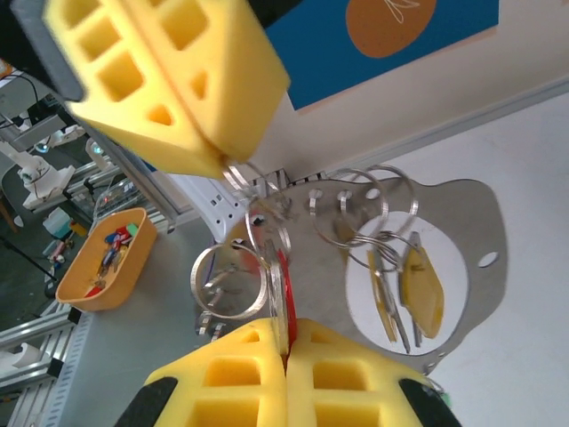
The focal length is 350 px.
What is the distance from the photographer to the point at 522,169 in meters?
0.572

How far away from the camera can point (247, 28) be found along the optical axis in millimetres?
80

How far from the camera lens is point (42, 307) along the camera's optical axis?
7.465ft

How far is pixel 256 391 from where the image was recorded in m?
0.060

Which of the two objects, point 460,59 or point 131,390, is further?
point 460,59

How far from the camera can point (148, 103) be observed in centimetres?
7.9

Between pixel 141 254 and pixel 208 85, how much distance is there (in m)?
0.764

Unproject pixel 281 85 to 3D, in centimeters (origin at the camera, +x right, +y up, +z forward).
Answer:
(0.0, 3.5, 9.7)

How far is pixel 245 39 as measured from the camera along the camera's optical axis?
80 mm

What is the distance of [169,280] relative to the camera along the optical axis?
718 mm

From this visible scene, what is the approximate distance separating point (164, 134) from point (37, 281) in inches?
119.66

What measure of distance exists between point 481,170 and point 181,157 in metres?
0.641

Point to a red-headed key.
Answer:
[280,289]

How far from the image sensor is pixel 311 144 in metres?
0.788

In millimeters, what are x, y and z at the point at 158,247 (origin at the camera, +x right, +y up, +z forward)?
(-287, -79, 807)

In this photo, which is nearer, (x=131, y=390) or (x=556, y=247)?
(x=556, y=247)

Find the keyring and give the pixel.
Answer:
(422, 289)

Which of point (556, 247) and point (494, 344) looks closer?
point (494, 344)

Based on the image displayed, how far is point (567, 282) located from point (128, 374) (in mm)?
674
